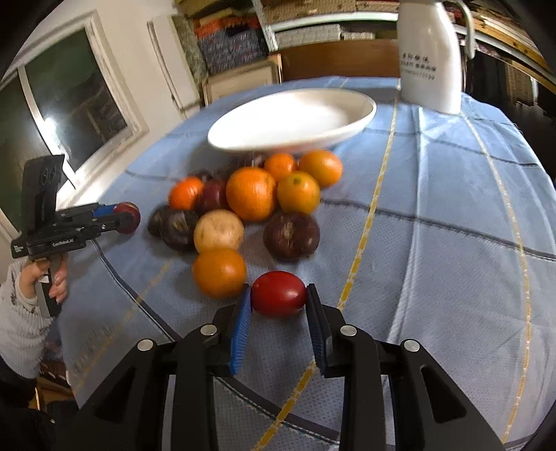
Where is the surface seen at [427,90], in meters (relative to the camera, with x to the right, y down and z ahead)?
(0.277, -0.274, 0.258)

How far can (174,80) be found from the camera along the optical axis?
108.9cm

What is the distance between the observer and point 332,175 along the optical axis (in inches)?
7.25

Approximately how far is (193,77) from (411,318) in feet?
5.969

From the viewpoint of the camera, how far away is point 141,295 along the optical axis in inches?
6.65

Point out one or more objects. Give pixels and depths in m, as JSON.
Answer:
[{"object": "smaller red fruit", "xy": [279, 294], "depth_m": 0.111}, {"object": "dark purple round fruit", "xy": [291, 235], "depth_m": 0.151}, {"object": "biggest orange", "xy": [251, 193], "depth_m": 0.167}, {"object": "pale yellow-brown fruit", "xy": [218, 230], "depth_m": 0.157}]

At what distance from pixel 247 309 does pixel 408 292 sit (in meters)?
0.100

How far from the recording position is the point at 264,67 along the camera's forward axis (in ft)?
3.283

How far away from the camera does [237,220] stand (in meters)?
0.166

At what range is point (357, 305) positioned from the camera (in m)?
0.123

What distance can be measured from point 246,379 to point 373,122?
0.358 metres

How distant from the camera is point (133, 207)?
8.47 inches

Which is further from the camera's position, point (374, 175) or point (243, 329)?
point (374, 175)

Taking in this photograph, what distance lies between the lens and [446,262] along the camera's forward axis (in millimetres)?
120

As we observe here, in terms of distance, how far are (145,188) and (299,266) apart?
33.3 centimetres

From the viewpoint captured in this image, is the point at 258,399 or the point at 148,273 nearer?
the point at 258,399

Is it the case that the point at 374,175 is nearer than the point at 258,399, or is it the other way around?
the point at 258,399

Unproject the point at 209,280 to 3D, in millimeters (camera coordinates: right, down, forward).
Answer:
(-44, 28, 129)
